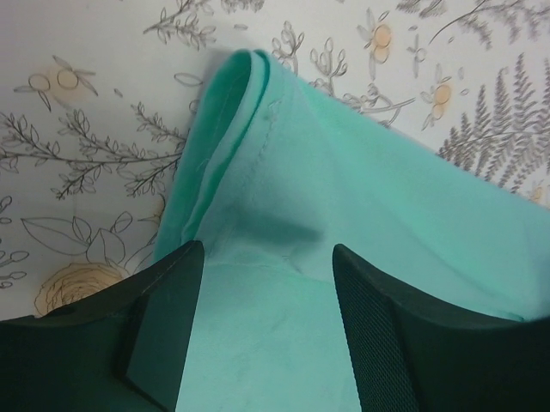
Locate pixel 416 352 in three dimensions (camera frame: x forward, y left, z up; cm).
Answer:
(6.4, -2.8, -2.8)

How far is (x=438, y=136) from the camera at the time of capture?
20.9 cm

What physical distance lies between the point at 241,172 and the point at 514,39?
0.20 metres

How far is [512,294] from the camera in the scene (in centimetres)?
29.7

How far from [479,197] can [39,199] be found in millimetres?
268

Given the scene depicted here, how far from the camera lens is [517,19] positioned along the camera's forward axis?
0.21m

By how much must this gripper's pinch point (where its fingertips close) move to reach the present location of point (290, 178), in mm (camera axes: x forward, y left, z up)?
(16, -12, 33)

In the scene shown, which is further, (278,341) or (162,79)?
(278,341)

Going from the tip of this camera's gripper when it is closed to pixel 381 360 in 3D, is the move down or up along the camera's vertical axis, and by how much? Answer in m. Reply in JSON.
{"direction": "down", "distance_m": 0.020}

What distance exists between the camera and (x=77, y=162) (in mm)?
130

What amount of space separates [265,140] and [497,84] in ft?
0.56

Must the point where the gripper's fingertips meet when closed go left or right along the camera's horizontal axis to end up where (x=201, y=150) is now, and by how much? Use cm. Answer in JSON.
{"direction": "left", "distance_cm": 2.8}

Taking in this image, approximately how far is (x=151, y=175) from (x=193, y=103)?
0.04m

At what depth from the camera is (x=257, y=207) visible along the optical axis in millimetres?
162

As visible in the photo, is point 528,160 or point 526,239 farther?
point 526,239

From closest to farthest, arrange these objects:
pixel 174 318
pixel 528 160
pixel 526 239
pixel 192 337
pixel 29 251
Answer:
pixel 174 318, pixel 29 251, pixel 192 337, pixel 528 160, pixel 526 239

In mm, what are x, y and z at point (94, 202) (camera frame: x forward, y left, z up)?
(137, 71, 3)

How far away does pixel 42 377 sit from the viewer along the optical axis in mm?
51

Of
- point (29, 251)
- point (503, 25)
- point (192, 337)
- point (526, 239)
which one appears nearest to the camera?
point (29, 251)

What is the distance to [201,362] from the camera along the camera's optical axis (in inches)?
7.29

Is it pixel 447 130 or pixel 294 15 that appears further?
pixel 447 130

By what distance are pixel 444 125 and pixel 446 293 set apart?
0.13 m

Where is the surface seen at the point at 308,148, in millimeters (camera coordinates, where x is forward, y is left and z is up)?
(166, -20, 30)

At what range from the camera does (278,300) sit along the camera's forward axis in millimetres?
195

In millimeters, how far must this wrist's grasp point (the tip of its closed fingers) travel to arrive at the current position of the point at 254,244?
21

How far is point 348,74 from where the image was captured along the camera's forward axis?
168 mm

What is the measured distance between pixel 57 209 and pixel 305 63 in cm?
12.4
